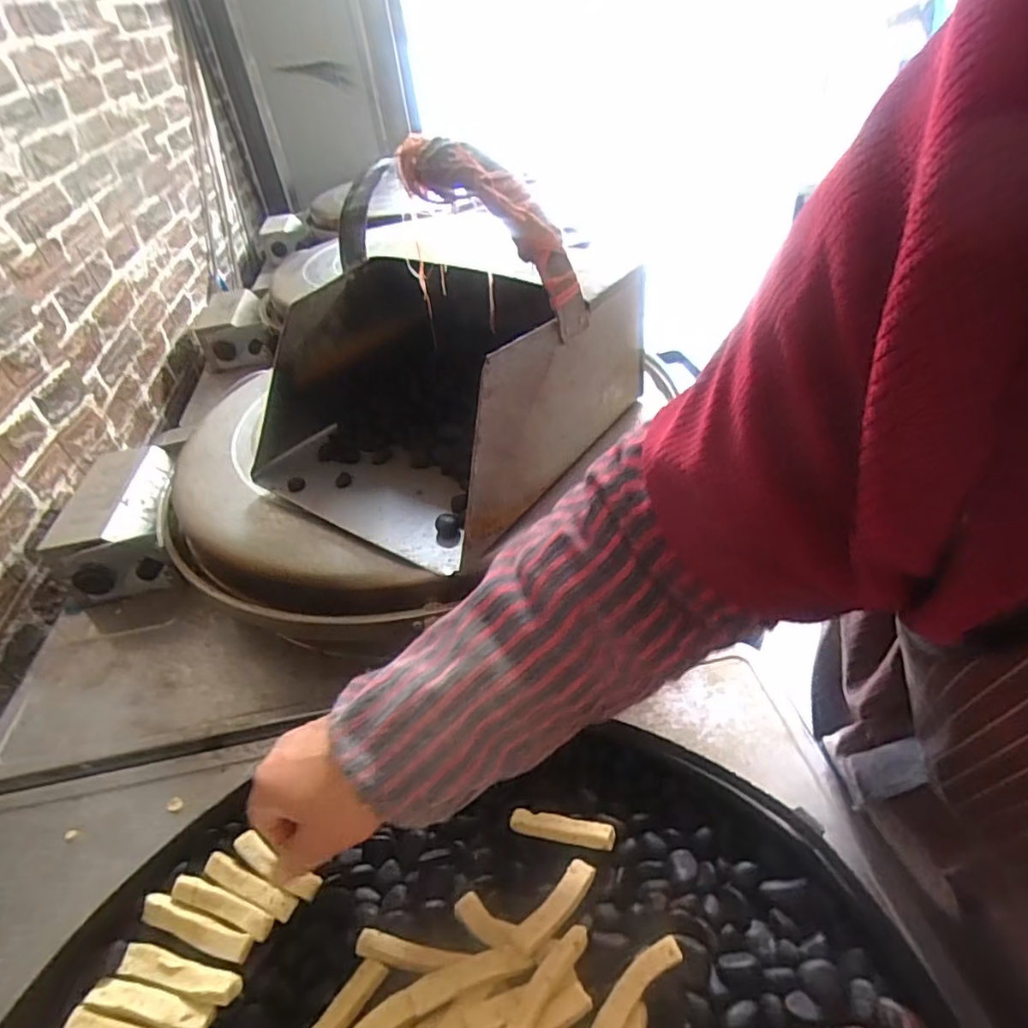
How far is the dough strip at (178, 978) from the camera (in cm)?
38.1
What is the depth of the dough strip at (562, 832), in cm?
42.9
